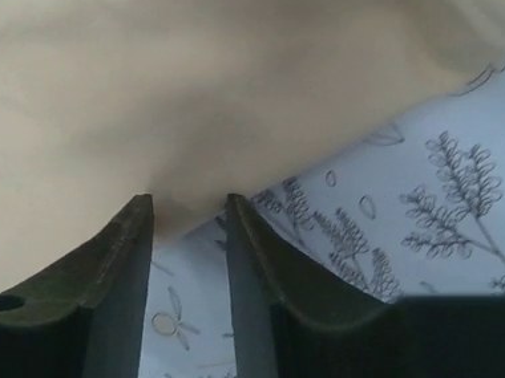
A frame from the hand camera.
How much more forward travel do the fingers need to be level with the cloth located at (40,20)? Reply in plain English. The axial distance from the jaws to the cloth located at (40,20) is 3.7 cm.
How much do the fingers need to go left or right to get in line with the cloth located at (40,20)? Reply in plain English. The lateral move that lines the hand up with the cloth located at (40,20) is 4.1 cm left.
